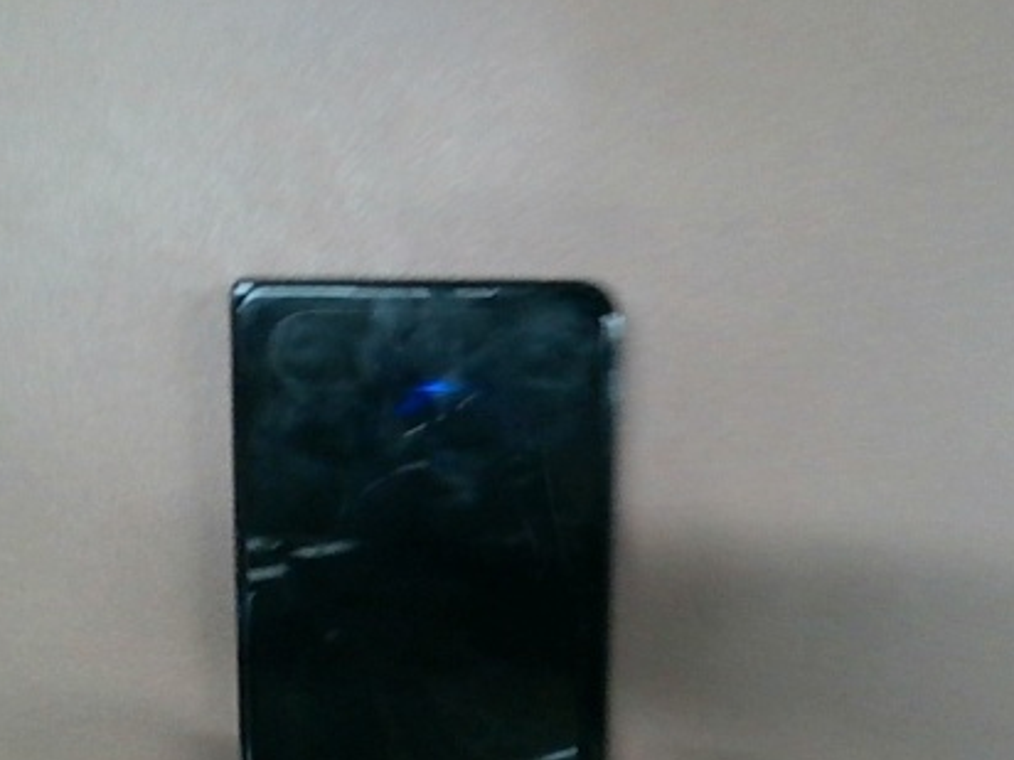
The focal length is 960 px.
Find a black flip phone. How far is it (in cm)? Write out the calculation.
Position in the image: (424, 424)
Edge pixels: (239, 665), (606, 665)
Span in the image = 606 − 239 = 367 px
Physical span ≈ 7.1 cm
Distance = focal length × physical span ÷ span in the image = 960 × 7.1 ÷ 367 = 18.6 cm
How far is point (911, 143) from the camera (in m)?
0.18
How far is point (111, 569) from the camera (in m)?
0.20
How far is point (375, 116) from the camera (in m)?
0.19
